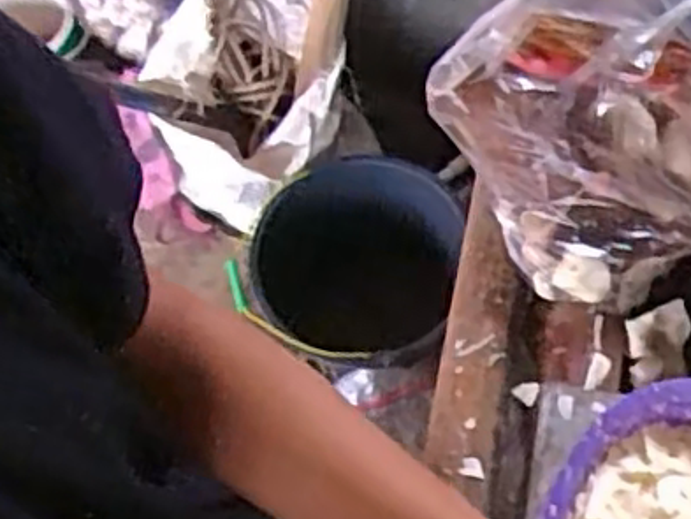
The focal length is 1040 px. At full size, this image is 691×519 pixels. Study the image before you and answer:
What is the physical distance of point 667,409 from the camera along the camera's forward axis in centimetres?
60.6

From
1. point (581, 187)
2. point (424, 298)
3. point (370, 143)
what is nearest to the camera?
point (581, 187)

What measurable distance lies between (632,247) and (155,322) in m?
0.346

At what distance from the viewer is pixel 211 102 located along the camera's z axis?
1546 mm

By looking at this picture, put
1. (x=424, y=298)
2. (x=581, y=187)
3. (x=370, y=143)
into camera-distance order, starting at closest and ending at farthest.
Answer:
(x=581, y=187)
(x=424, y=298)
(x=370, y=143)

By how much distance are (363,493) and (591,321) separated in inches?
11.81

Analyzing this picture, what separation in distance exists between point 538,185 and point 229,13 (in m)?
0.949

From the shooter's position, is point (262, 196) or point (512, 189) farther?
point (262, 196)

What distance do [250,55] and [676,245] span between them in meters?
1.047

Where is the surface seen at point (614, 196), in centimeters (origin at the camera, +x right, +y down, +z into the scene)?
(17.8, -4.2, 67.7)

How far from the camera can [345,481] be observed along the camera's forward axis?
444 mm

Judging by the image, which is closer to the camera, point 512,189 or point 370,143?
point 512,189

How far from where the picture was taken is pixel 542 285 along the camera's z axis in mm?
697

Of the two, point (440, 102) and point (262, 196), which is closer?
point (440, 102)

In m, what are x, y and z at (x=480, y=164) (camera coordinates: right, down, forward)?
(0.092, -0.064, 0.699)

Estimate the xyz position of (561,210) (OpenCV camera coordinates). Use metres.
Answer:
(0.141, -0.032, 0.670)

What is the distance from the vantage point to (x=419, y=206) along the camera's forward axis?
1521 mm

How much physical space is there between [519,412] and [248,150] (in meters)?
0.982

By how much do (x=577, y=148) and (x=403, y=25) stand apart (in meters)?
1.060

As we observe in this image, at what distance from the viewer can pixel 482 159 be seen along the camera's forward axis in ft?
2.286

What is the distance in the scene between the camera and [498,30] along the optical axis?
68.8 cm

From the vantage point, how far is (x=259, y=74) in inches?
61.58

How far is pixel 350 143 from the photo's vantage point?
167.6 centimetres
